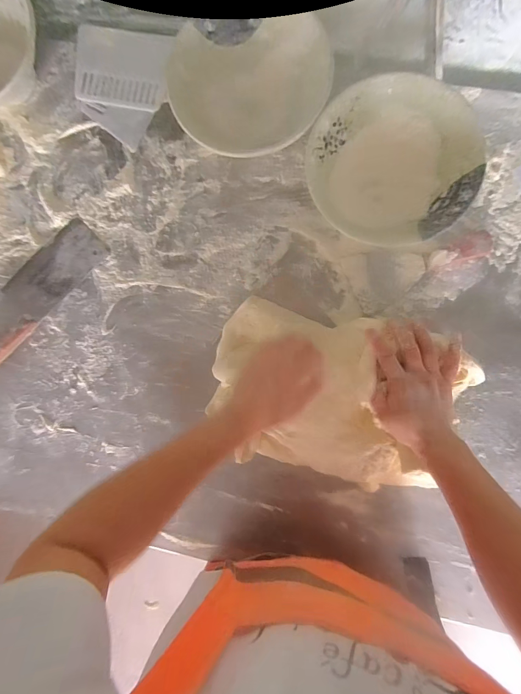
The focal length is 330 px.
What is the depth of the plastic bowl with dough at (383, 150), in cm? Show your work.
Edges: (304, 160), (485, 160)
Physical size ≈ 25.4 cm
Size in the image = 485 - 304 = 181 px
Distance = focal length * physical size / size in the image = 330 * 25.4 / 181 = 46.3 cm
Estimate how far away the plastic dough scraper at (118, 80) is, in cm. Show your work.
Edges: (130, 31), (131, 152)
Physical size ≈ 19.6 cm
Size in the image = sqrt((131 - 130)^2 + (152 - 31)^2) = 121 px
Distance = focal length * physical size / size in the image = 330 * 19.6 / 121 = 53.5 cm
